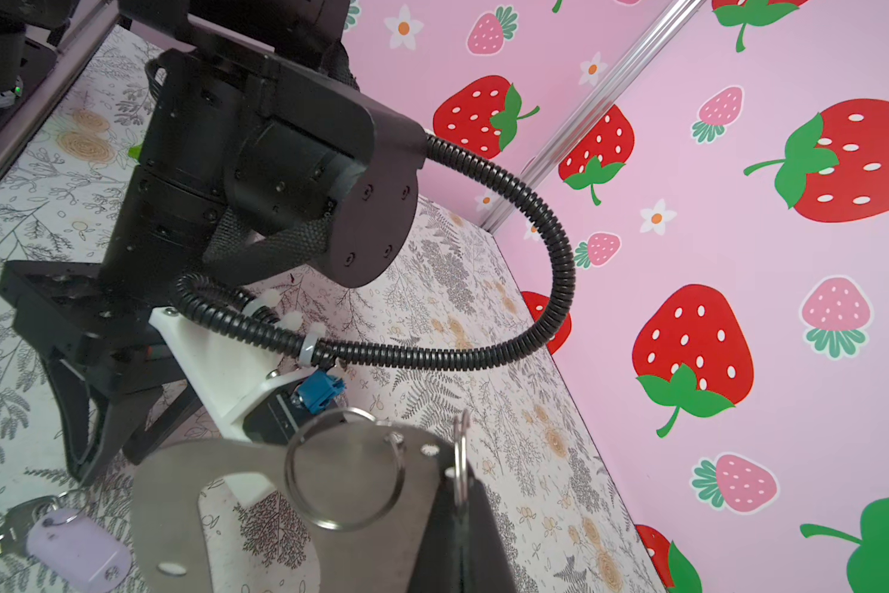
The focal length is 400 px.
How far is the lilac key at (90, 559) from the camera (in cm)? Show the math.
Real size ≈ 4.9 cm
Edges: (40, 521), (121, 582)
Apparent size = √((121 - 40)² + (582 - 521)²) = 101 px
Depth = focal length × real size / apparent size = 400 × 4.9 / 101 = 19.4 cm
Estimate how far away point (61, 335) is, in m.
0.159
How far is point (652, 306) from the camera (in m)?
0.682
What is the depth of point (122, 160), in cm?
37.9
